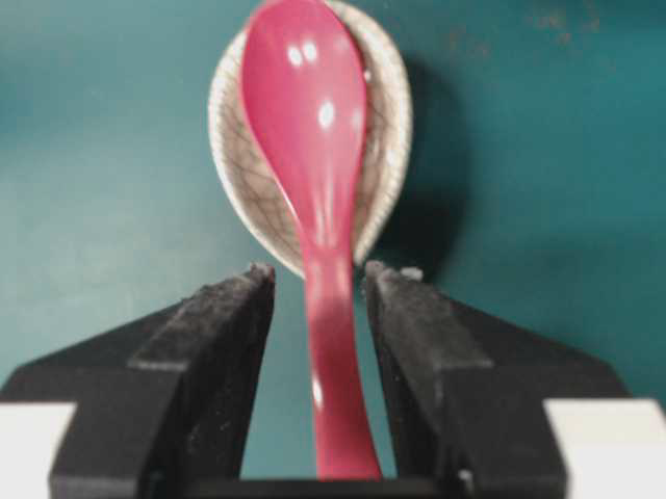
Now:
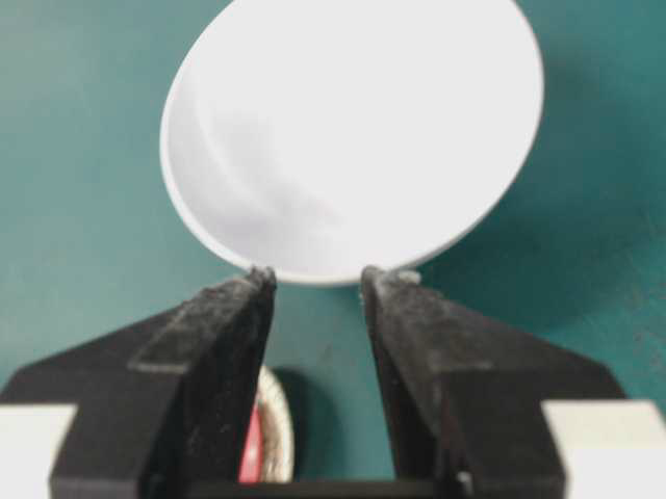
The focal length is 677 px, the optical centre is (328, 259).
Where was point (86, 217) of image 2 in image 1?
out of view
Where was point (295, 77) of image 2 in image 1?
out of view
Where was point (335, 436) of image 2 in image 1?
[457, 142]
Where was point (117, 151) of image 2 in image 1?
out of view
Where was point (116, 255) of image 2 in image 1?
out of view
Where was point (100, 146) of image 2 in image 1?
out of view
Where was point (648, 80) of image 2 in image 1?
out of view
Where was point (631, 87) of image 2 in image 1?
out of view
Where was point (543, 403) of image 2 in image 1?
on the gripper
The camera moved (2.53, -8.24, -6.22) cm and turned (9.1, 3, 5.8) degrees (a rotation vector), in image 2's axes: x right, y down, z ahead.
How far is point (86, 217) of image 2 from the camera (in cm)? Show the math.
Same point in image 1: out of view, so can't triangulate
Depth ≈ 36.5 cm
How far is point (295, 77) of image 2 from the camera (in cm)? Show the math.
Same point in image 1: out of view, so can't triangulate
Depth ≈ 32.6 cm
